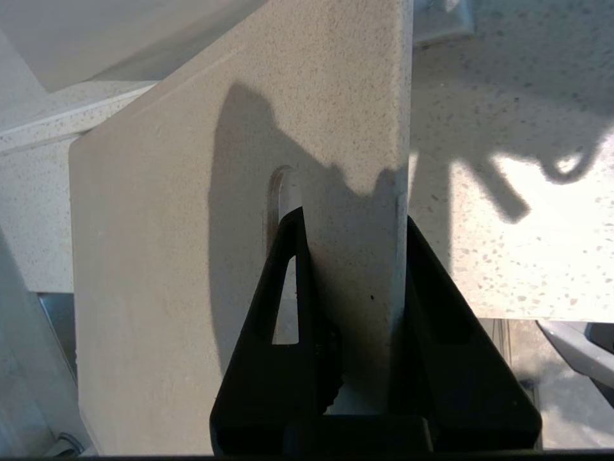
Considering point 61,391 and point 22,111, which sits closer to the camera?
point 22,111

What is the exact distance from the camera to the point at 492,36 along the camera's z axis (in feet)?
0.721

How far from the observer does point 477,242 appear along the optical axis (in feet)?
0.844

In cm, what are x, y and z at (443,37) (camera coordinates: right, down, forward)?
(7.6, -10.7, 22.8)

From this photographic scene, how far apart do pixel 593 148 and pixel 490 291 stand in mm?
100

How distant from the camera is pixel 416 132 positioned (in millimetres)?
253

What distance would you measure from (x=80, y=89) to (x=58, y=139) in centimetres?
5.6

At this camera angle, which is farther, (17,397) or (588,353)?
(588,353)

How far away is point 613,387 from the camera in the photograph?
0.852 metres

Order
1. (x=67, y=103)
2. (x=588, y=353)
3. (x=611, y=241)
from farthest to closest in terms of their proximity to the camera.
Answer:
(x=588, y=353)
(x=67, y=103)
(x=611, y=241)

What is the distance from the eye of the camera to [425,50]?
23.7cm

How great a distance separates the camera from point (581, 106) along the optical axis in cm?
21.1

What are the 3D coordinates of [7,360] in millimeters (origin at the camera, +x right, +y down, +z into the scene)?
(-456, 198, 620)

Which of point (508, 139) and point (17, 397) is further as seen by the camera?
point (17, 397)

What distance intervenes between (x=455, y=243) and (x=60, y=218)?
413mm

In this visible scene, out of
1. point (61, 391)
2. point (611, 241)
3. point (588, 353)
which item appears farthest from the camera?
point (588, 353)

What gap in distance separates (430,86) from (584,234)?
0.394 ft

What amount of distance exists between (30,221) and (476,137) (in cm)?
49.0

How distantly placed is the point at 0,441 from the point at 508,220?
75.8 centimetres

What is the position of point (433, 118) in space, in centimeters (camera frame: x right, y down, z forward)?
(7.6, -6.7, 24.6)

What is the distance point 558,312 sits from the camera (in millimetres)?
246

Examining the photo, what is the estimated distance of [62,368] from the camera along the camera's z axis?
1.947 ft

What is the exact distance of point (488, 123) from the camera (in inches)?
9.21
